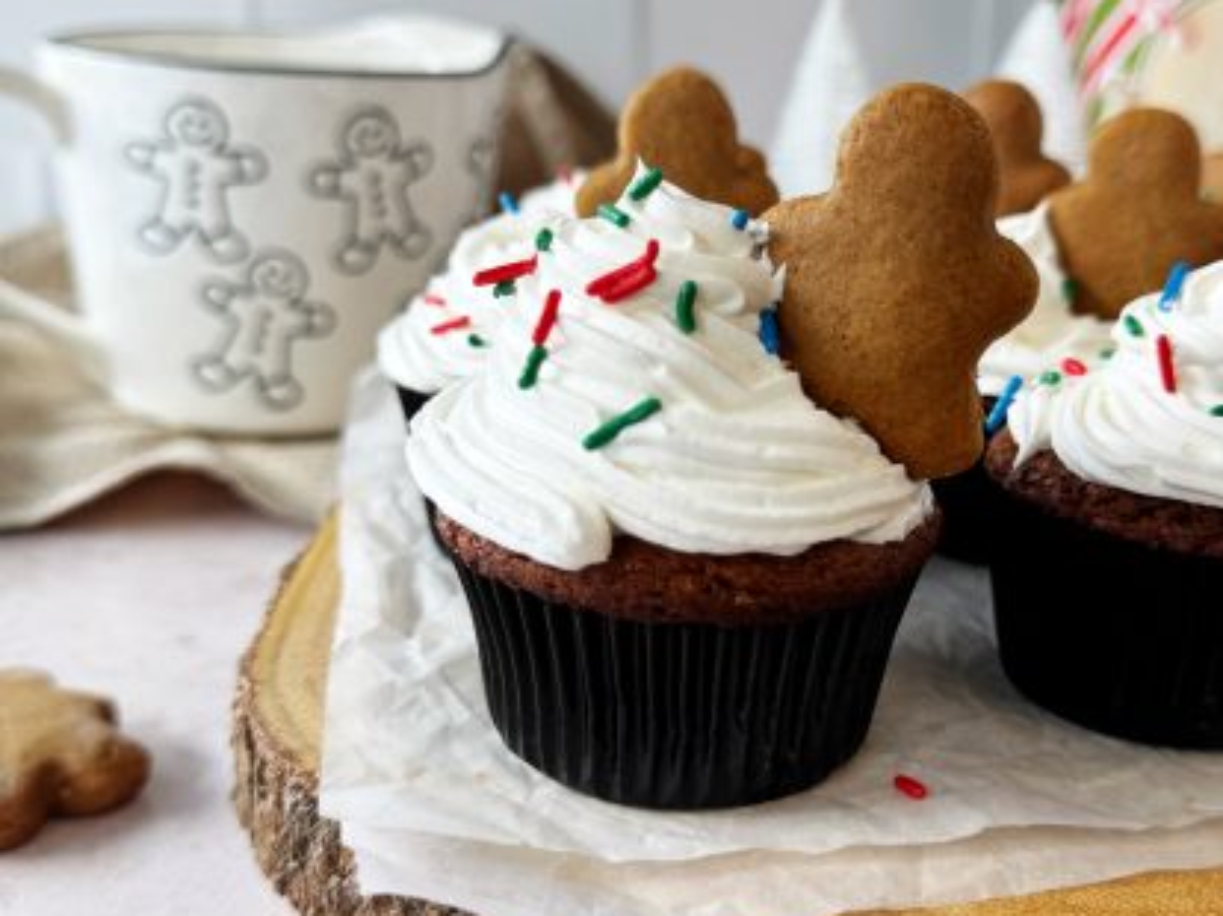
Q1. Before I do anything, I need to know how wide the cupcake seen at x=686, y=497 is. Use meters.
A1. about 0.072 m

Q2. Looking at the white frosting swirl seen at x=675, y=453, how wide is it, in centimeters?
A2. about 6.5 cm

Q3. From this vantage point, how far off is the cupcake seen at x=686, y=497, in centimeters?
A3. about 33.6 cm

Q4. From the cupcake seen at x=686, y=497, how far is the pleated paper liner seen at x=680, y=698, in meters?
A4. about 0.032 m

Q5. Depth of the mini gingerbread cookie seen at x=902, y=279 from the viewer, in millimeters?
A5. about 343 mm

